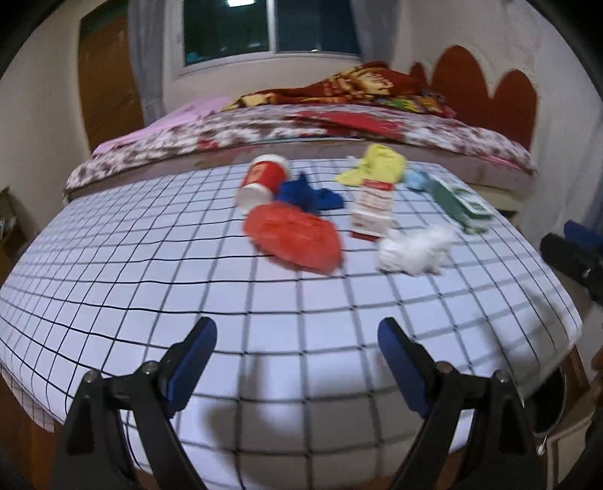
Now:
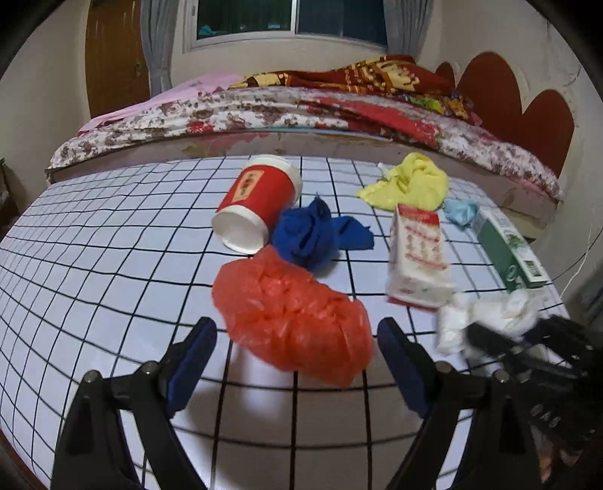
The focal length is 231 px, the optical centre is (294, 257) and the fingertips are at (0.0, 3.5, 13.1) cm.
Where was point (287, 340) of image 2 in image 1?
[289, 235]
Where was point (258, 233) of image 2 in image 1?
[267, 199]
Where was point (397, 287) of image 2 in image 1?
[354, 222]
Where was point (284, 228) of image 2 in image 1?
[283, 192]
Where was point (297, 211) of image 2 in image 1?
[291, 182]
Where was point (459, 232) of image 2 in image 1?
[416, 195]
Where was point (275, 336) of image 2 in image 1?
[282, 233]
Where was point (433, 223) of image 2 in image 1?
[391, 190]
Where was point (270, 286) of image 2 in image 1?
[277, 212]
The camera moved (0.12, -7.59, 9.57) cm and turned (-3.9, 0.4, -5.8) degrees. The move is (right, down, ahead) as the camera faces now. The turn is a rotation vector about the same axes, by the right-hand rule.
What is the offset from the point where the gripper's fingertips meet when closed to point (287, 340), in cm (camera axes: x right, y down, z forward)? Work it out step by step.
Same point in image 1: (289, 235)
Lens distortion: small
Without the rotation = (289, 235) rotated by (3.9, -0.4, 5.8) degrees = (290, 219)
Shift in y = 219 − 340 = -121 px
Pixels from centre = 219 − 257 = -38 px
Depth = (focal length × move down − pixels from centre × move ahead) ÷ shift = (231 × (-7.59) − (-38) × 9.57) ÷ (-121) = (-1753.29 − (-363.66)) ÷ (-121) = -1389.63 ÷ (-121) = 11.5 cm
Right of the camera ≈ -0.3 cm
Down from the camera ≈ 4.3 cm
Offset = (right, down, depth) − fingertips = (-0.3, 4.3, 11.5) − (0.0, 3.5, 13.1) = (-0.3, 0.8, -1.6) cm
Between the fingers? yes
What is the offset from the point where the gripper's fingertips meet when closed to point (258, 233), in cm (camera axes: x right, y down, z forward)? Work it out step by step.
Same point in image 1: (267, 199)
Lens distortion: small
Without the rotation = (267, 199) rotated by (3.9, -0.4, 5.8) degrees = (272, 179)
Shift in y = 179 − 233 = -54 px
Pixels from centre = 179 − 257 = -78 px
Depth = (focal length × move down − pixels from centre × move ahead) ÷ shift = (231 × (-7.59) − (-78) × 9.57) ÷ (-54) = (-1753.29 − (-746.46)) ÷ (-54) = -1006.83 ÷ (-54) = 18.6 cm
Right of the camera = (x − centre x) × depth ÷ focal length = (258 − 294) × 18.6 ÷ 231 = -2.9 cm
Down from the camera = (y − centre y) × depth ÷ focal length = (233 − 257) × 18.6 ÷ 231 = -1.9 cm
Offset = (right, down, depth) − fingertips = (-2.9, -1.9, 18.6) − (0.0, 3.5, 13.1) = (-2.9, -5.4, 5.5) cm
Between the fingers? no
